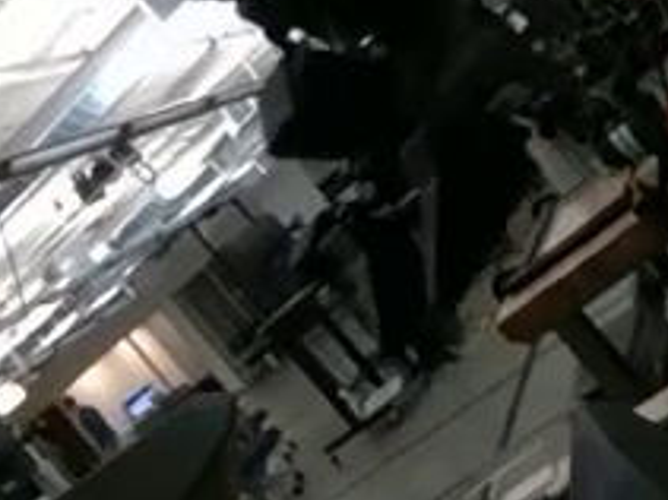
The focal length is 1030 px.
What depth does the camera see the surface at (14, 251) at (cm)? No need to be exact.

570cm

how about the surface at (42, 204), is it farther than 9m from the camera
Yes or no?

no

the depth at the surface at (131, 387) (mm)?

5461mm

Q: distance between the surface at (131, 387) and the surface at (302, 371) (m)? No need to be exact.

0.91m

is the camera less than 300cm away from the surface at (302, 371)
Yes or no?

no

